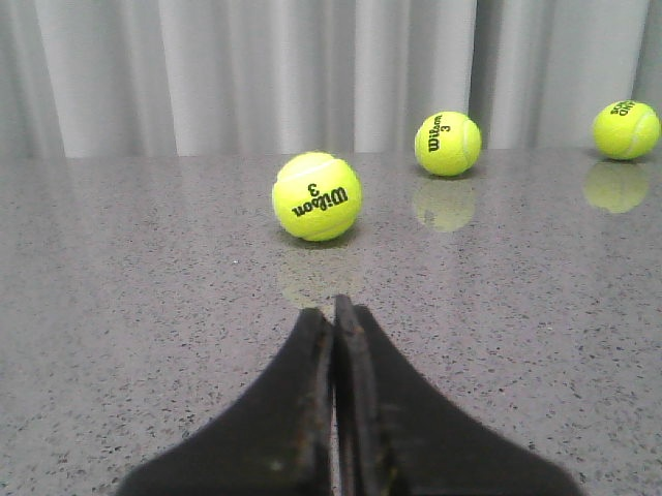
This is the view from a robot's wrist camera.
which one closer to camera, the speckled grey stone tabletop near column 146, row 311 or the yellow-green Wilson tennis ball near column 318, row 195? the speckled grey stone tabletop
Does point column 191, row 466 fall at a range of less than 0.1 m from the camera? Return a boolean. true
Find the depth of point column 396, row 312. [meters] approximately 0.283 m
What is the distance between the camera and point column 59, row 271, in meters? approximately 0.338 m
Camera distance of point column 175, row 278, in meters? approximately 0.325 m
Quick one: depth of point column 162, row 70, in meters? approximately 0.589 m
